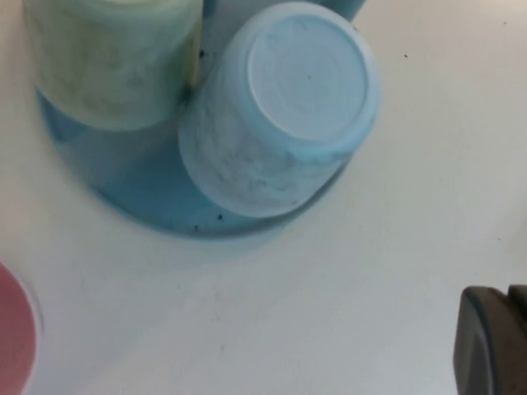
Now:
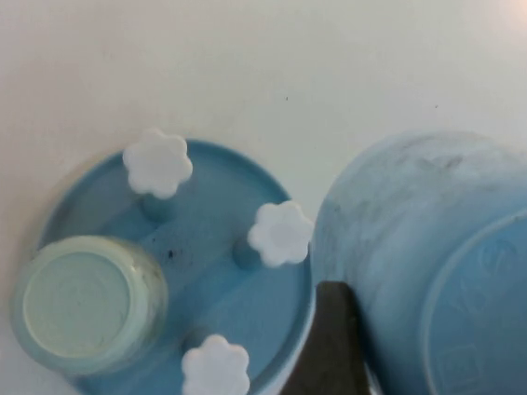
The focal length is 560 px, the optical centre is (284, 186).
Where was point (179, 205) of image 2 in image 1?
[227, 6]
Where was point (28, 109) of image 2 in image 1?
out of view
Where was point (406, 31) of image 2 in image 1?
out of view
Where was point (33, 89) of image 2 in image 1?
out of view
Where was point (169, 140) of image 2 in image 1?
out of view
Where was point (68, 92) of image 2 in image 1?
out of view
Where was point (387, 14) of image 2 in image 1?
out of view
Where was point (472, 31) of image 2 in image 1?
out of view
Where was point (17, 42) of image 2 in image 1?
out of view
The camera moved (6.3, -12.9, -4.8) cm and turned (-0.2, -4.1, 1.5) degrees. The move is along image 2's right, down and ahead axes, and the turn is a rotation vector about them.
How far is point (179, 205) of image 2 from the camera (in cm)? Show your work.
Same point in image 1: (227, 6)
Lens distortion: small
With the camera's turn undone = (227, 6) rotated by (0.2, 4.1, -1.5) degrees = (263, 6)
Disparity in y = 6 - 205 = -199 px
Pixels from centre = 6 - 186 = -180 px
Depth = (focal length × move down - pixels from centre × move ahead) / disparity = (560 × (-12.9) - (-180) × (-4.8)) / (-199) = (-7224 - 864) / (-199) = -8088 / (-199) = 40.6 cm
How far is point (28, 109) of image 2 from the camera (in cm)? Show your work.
Same point in image 1: out of view, so can't triangulate
Estimated depth ≈ 39.9 cm
